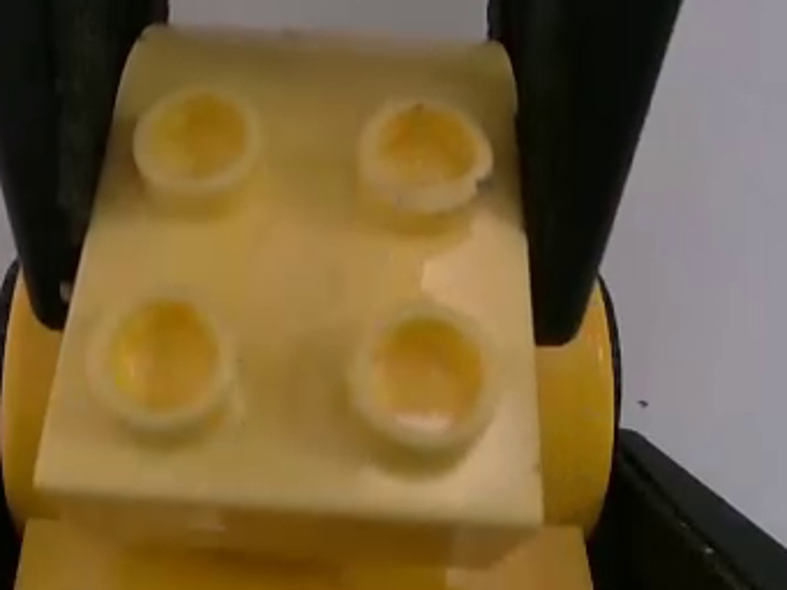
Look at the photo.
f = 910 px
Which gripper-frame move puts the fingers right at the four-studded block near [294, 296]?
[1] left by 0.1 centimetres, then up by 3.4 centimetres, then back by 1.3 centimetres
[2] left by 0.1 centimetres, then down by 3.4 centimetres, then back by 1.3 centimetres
[1] left by 0.1 centimetres, then up by 3.4 centimetres, then back by 1.3 centimetres
